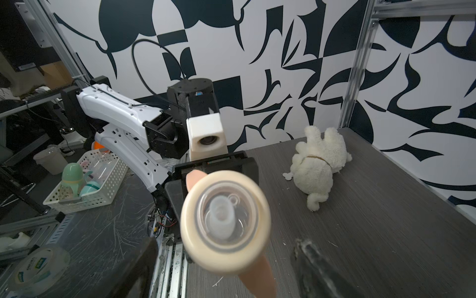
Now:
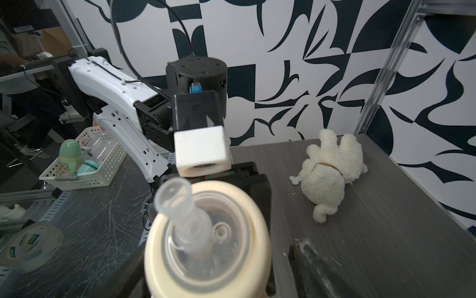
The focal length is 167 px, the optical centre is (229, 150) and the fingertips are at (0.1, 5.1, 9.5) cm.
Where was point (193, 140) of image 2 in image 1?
[201, 121]
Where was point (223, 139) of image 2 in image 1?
[221, 121]
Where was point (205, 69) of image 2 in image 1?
[196, 86]
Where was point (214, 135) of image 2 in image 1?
[214, 118]
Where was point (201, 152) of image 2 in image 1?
[206, 128]
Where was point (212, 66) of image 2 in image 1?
[201, 83]
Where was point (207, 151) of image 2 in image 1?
[211, 127]
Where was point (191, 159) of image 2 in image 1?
[200, 132]
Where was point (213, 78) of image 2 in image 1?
[203, 90]
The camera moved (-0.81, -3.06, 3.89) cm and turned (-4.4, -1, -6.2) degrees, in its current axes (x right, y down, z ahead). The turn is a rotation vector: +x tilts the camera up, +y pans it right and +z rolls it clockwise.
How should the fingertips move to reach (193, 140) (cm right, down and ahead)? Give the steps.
Same point in image 1: (201, 121)
Lens distortion: small
Without the rotation = (201, 121) rotated by (4.4, 1, 6.2) degrees = (208, 105)
Shift in y = 105 - 140 = -35 px
Pixels from centre = 105 - 150 = -45 px
Depth = (focal length * move down - pixels from centre * move ahead) / shift = (167 * (-3.06) - (-45) * 3.89) / (-35) = (-511.02 - (-175.05)) / (-35) = -335.97 / (-35) = 9.6 cm
Right of the camera = (x - centre x) * depth / focal length = (193 - 229) * 9.6 / 167 = -2.1 cm
Down from the camera = (y - centre y) * depth / focal length = (140 - 150) * 9.6 / 167 = -0.6 cm
Offset = (right, down, depth) - fingertips = (-2.1, -0.6, 9.6) - (0.1, 5.1, 9.5) = (-2.2, -5.7, 0.1) cm
Between the fingers? no
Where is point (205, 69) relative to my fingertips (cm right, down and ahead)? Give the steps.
Same point in image 1: (196, 86)
Lens distortion: small, but non-square pixels can throw off triangulation
Depth by eye ≈ 17.2 cm
Right of the camera ≈ -2.4 cm
Down from the camera ≈ -7.8 cm
Offset = (right, down, depth) - fingertips = (-2.4, -7.8, 17.2) - (0.1, 5.1, 9.5) = (-2.5, -12.9, 7.7) cm
Between the fingers? no
